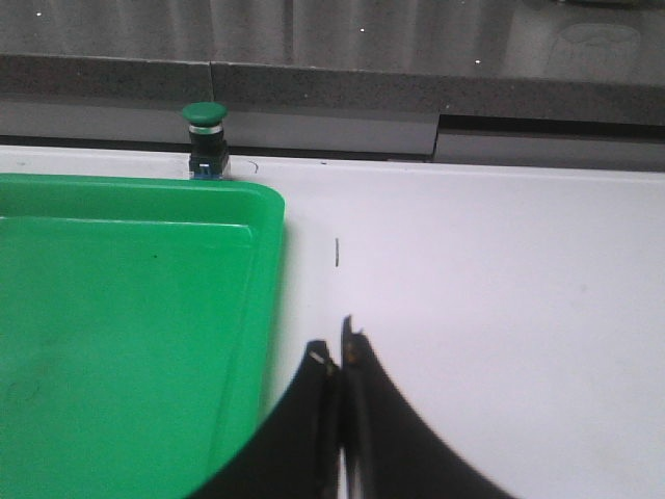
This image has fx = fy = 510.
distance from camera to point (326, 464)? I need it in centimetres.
7.0 cm
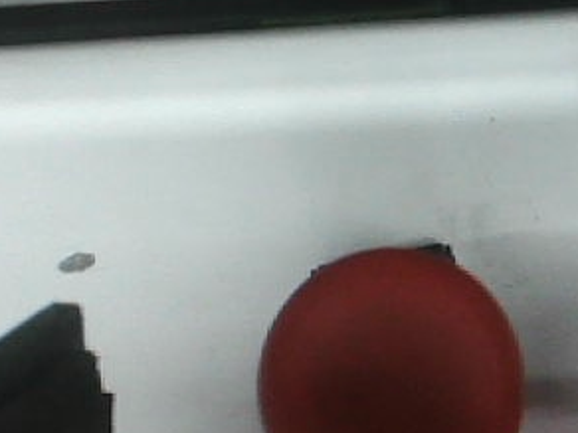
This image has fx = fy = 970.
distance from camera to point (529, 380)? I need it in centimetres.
20.5 cm
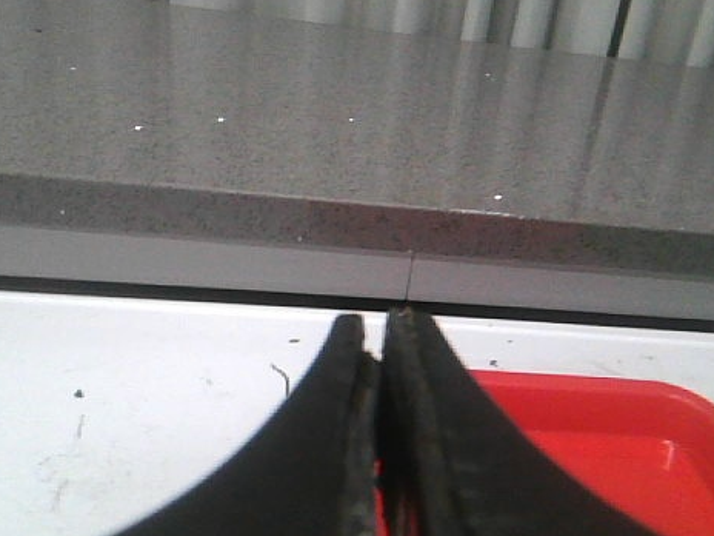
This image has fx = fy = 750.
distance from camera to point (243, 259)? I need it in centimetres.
58.4 cm
